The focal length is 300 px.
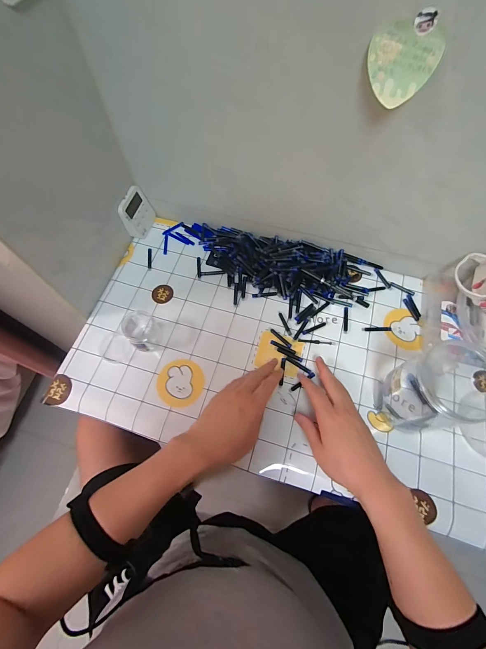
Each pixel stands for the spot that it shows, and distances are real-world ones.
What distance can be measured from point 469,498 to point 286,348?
34.0 centimetres

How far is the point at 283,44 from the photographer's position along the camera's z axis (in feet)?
1.16

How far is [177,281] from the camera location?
1.919ft

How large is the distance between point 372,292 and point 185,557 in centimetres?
54.2

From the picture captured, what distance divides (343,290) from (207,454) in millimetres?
375

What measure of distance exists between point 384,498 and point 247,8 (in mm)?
570

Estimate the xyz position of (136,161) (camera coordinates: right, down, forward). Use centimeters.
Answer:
(-19.7, -30.2, 56.0)

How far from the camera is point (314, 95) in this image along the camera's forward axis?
0.39 metres

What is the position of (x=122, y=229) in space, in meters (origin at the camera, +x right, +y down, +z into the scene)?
(-0.244, -0.192, 0.610)

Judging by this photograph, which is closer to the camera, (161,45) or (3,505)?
(161,45)

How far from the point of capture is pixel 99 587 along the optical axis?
488 mm

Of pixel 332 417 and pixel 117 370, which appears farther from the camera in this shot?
pixel 117 370

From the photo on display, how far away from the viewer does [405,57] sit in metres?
0.31

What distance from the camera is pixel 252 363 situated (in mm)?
518

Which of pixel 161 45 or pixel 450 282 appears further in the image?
pixel 450 282

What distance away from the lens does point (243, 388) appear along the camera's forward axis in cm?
42.9

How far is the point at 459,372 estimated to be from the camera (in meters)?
0.52

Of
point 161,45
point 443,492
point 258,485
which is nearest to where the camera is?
point 161,45

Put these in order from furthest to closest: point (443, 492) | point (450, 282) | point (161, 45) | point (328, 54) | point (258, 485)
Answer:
point (258, 485) > point (450, 282) > point (443, 492) > point (161, 45) > point (328, 54)

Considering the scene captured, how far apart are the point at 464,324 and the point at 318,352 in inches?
9.90

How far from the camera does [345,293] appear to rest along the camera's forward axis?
562 millimetres

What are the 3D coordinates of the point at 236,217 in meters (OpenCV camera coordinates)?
(-0.014, -0.217, 0.615)

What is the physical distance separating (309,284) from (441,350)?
0.824 ft
